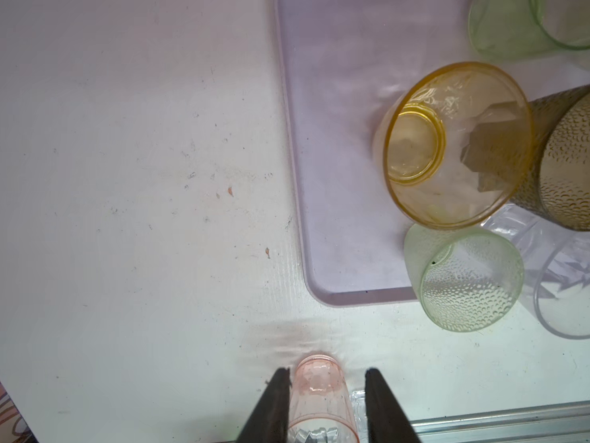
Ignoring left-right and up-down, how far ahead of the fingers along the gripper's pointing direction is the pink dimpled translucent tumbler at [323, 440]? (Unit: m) 0.081 m
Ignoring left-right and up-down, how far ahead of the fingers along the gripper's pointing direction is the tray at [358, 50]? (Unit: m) 0.185 m
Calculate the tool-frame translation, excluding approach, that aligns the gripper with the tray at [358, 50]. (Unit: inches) 1.0 in right, 4.5 in up
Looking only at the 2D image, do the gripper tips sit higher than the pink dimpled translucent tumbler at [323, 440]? yes
